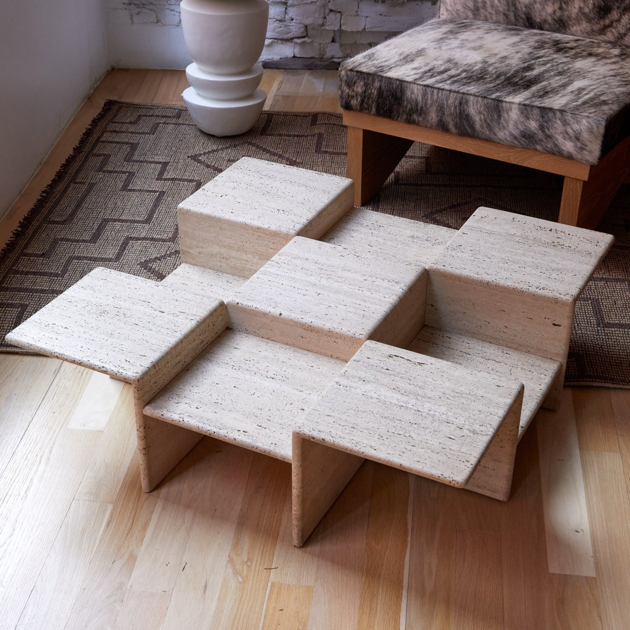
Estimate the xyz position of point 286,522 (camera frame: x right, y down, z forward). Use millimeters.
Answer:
(-46, 330, 1267)

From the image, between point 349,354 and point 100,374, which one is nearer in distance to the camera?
point 349,354

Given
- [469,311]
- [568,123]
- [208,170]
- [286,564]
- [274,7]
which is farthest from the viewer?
[274,7]

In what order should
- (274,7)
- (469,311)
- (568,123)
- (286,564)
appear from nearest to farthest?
1. (286,564)
2. (469,311)
3. (568,123)
4. (274,7)

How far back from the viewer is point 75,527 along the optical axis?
1.26 m

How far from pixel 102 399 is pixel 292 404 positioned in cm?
46

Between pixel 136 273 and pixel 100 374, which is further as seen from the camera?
pixel 136 273

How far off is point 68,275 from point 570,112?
118 cm

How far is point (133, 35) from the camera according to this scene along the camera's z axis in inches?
116

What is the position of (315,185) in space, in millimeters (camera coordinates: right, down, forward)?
(1, -272, 1671)

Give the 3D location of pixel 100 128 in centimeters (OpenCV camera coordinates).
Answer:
(-69, -60, 254)

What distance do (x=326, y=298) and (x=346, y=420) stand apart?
318 millimetres

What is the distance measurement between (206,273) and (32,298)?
0.44 meters

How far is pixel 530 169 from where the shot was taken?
90.4 inches

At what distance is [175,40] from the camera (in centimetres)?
295

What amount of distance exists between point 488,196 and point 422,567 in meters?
1.23

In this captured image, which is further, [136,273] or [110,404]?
[136,273]

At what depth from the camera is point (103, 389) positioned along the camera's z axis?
5.07 feet

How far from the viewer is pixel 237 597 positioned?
1.15m

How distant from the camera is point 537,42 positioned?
2.03 m

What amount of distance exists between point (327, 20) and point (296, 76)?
226 millimetres

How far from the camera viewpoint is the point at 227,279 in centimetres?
160

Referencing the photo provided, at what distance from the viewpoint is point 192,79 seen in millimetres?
2414
